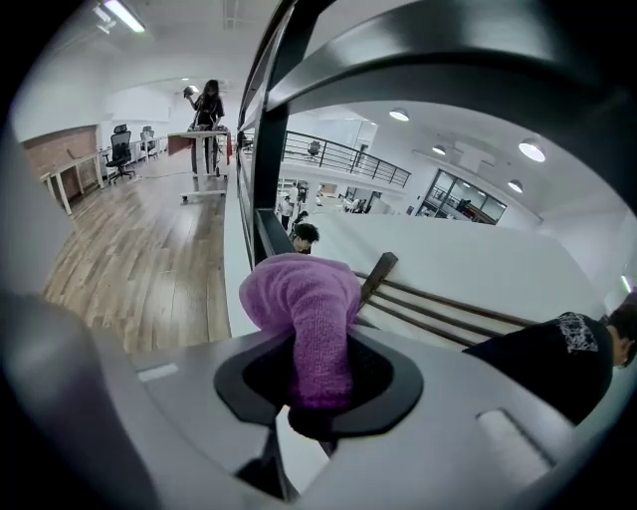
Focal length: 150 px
**I need to know which of pixel (186, 291) and pixel (407, 162) is farther from the camera. Answer in a sentence.**
Seen from the camera, of pixel (186, 291) and pixel (407, 162) the further one is pixel (407, 162).

**I need to know which of pixel (435, 151) and pixel (414, 265) is farther from the camera. Answer in a sentence.**
Seen from the camera, of pixel (435, 151) and pixel (414, 265) the further one is pixel (435, 151).

**I need to know which of pixel (428, 231) and pixel (347, 219) is farther from the camera. Answer in a sentence.**
Seen from the camera, of pixel (428, 231) and pixel (347, 219) the further one is pixel (347, 219).

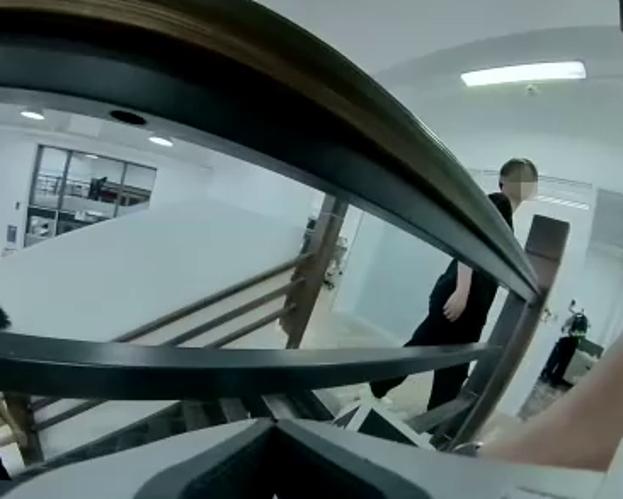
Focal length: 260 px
**I need to know which of pixel (157, 321) and pixel (111, 152) is farther from the camera. Answer in a sentence.**
Seen from the camera, of pixel (157, 321) and pixel (111, 152) the further one is pixel (111, 152).

**I need to know which of pixel (186, 331) and pixel (308, 246) is farther from the camera. Answer in a sentence.**
Seen from the camera, of pixel (186, 331) and pixel (308, 246) the further one is pixel (308, 246).

